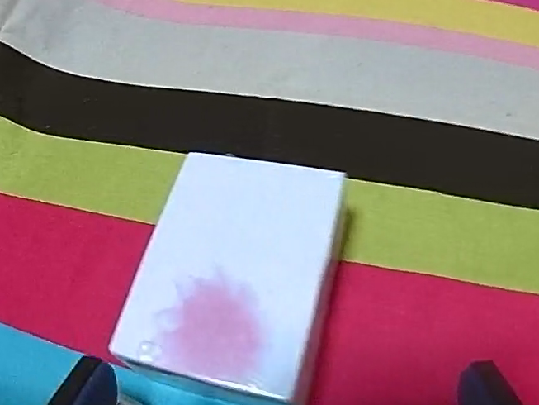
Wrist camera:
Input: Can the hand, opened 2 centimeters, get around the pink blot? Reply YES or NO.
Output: NO
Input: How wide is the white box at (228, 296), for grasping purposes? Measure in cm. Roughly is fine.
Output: 7
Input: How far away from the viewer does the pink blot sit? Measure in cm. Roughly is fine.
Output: 16
